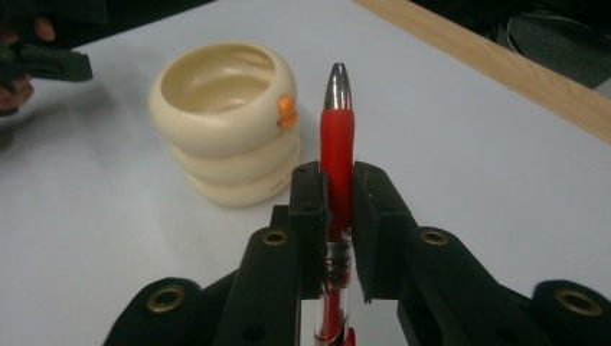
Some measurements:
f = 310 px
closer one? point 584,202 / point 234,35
point 584,202
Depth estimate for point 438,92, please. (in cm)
33.5 cm
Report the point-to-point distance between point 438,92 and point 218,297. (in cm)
33.3 cm
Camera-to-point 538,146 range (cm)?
28.6 cm
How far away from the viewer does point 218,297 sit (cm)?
6.6 cm
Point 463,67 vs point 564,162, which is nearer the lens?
point 564,162
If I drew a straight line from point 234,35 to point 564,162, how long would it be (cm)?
39.9 cm
